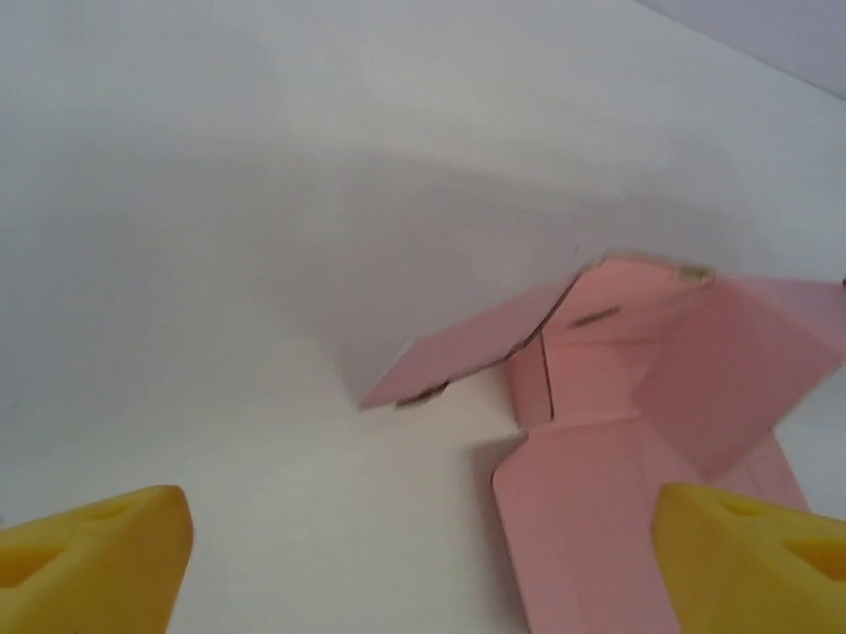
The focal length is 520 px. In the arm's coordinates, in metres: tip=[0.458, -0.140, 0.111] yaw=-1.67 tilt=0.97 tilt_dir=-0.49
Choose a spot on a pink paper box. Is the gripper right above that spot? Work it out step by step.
Pink paper box: at (610, 363)
Spot straight below the gripper: (291, 521)
Offset right in the picture: about 0.147 m
Offset up in the picture: about 0.074 m
Picture right, in the arm's axes = (cos(yaw), sin(yaw)) = (cos(-1.67), sin(-1.67)) = (-0.099, -0.995)
Picture up, in the arm's axes = (-sin(yaw), cos(yaw)) = (0.995, -0.099)
Move = offset right * picture right + offset up * picture up = 0.147 * (-0.099, -0.995) + 0.074 * (0.995, -0.099) = (0.059, -0.154) m
Goal = tip + move = (0.458, -0.140) + (0.059, -0.154) = (0.517, -0.294) m
Distance to move = sqrt(0.059^2 + (-0.154)^2) = 0.165 m
Lined up (within 0.02 m)? 0.165 >= 0.02, so no
